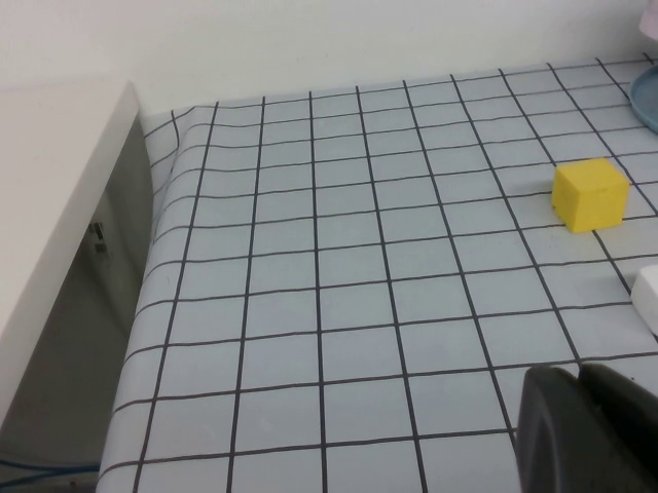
[request] How much farther away does pixel (x=567, y=38) sit than pixel (x=532, y=249)?
a. 46.7 centimeters
b. 102.2 centimeters
c. 21.3 centimeters
[reply] c. 21.3 centimeters
[request] hey which is further back, pixel (x=278, y=330) or pixel (x=22, y=103)
a. pixel (x=278, y=330)
b. pixel (x=22, y=103)
[reply] b. pixel (x=22, y=103)
[request] How much distance separates the camera from pixel (x=36, y=198)?
a. 344.6 centimeters
b. 48.1 centimeters
c. 92.7 centimeters
d. 178.7 centimeters
[reply] b. 48.1 centimeters
[request] Camera-to-pixel (x=28, y=62) range?
a. 63.6 centimeters
b. 31.6 centimeters
[reply] a. 63.6 centimeters
[request] Depth estimate for pixel (x=273, y=120), please.
a. 36.9 centimeters
b. 104.9 centimeters
c. 62.2 centimeters
[reply] c. 62.2 centimeters
[request] Based on this photo, what's the distance between pixel (x=273, y=120) and pixel (x=278, y=330)?
a. 29.0 centimeters
b. 42.2 centimeters
[reply] a. 29.0 centimeters
[request] Could you work out the distance between pixel (x=36, y=198) and pixel (x=567, y=38)?
a. 94.7 centimeters
b. 16.2 centimeters
c. 29.2 centimeters
d. 52.6 centimeters
[reply] d. 52.6 centimeters
[request] Tell me the distance between pixel (x=22, y=103) and pixel (x=532, y=249).
a. 50.4 centimeters
b. 71.4 centimeters
c. 101.0 centimeters
[reply] a. 50.4 centimeters
